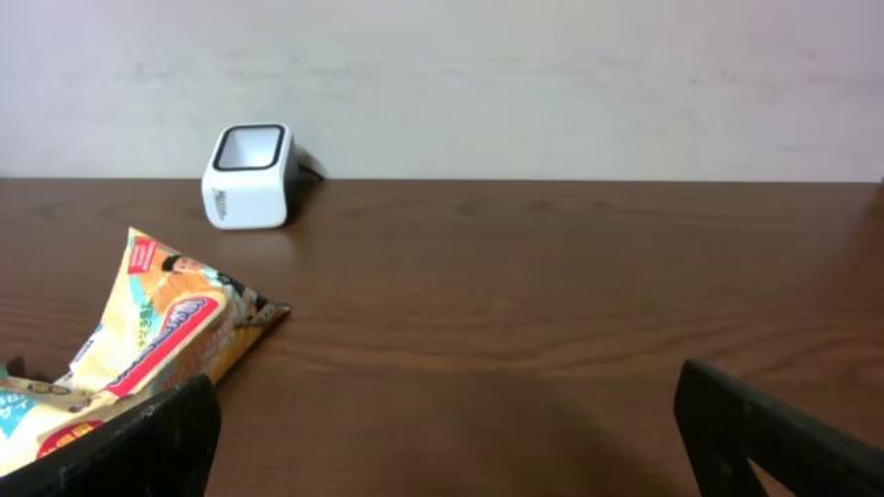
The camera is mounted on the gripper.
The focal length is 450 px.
[request] Is the strip of image to the left of the white barcode scanner wider than the strip to its right?
[reply] no
[request] To open up the sideways distance to the white barcode scanner, should the arm shift left or right as seen by the wrist camera?
[reply] right
[request] From the camera's perspective, if the gripper moves sideways to knock the snack packet at column 185, row 318 aside, is the gripper side farthest from the snack packet at column 185, row 318 its left or right?
[reply] right
[request] With equal real widths, which would appear wider in the image: the white barcode scanner or the snack packet at column 185, row 318?
[reply] the snack packet
[request] For the snack packet at column 185, row 318 to come late in a sideways sweep across the picture, which side should the sweep start on, left or right?
[reply] right
